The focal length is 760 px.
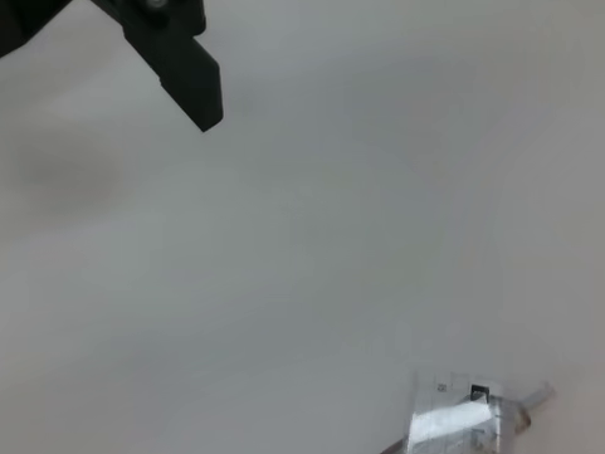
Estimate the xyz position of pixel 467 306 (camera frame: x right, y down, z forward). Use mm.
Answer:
(51, 25, 238)

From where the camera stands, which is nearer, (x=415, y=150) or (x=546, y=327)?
(x=546, y=327)

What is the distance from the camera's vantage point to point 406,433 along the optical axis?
0.213m

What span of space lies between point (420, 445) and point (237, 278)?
0.078m

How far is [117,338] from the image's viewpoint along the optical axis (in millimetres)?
238

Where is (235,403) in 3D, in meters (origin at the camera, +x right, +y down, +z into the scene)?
(-0.020, 0.053, 0.226)

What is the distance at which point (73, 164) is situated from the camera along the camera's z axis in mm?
272

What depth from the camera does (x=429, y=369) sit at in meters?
0.221

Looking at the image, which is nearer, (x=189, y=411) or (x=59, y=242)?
(x=189, y=411)

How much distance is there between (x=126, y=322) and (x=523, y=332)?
0.123 m

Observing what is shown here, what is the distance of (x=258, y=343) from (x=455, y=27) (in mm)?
146

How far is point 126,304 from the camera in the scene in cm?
24.3

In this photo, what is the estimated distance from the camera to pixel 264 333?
0.236m

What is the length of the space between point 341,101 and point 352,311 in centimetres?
8.4

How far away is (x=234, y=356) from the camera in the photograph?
23.3cm

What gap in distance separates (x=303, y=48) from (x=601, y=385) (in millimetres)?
159

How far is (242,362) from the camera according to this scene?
23.2 cm

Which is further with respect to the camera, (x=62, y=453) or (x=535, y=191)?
(x=535, y=191)

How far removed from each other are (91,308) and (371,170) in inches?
4.14

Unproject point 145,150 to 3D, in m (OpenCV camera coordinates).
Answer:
(-0.057, -0.028, 0.274)

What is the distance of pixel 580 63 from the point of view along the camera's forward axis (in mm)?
283
